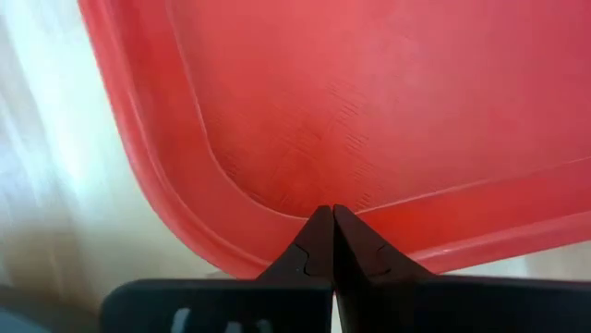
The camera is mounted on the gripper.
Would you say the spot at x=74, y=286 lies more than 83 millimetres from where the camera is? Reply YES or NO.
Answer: YES
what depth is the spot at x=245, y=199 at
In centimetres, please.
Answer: 12.5 centimetres
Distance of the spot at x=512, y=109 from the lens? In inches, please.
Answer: 4.5 inches
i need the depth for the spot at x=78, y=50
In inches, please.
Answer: 4.9 inches
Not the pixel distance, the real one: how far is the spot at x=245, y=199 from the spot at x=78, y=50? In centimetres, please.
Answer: 9.3 centimetres
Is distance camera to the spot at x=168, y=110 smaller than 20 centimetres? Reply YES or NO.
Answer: YES
